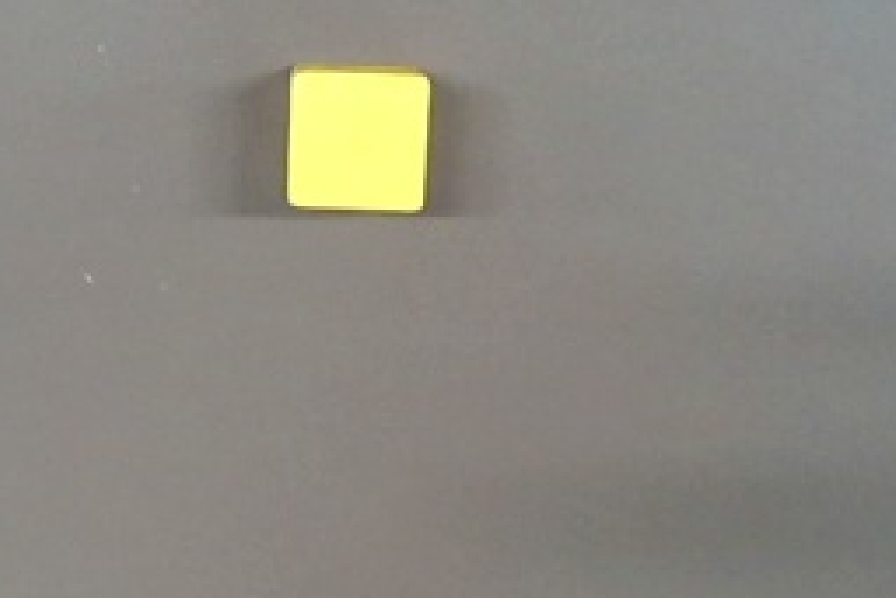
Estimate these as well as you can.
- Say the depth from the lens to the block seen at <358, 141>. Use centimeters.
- That's 49.3 cm.
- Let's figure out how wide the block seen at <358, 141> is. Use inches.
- 2.1 in, roughly.
